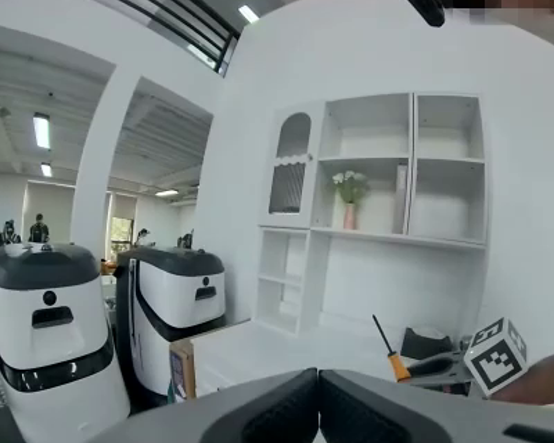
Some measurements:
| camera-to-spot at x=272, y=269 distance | 110.1cm. |
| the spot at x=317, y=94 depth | 129.6cm. |
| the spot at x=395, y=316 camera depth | 80.8cm. |
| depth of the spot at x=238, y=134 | 166.0cm. |
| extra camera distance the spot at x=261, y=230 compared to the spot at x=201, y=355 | 35.3cm. |
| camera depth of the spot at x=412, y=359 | 60.4cm. |
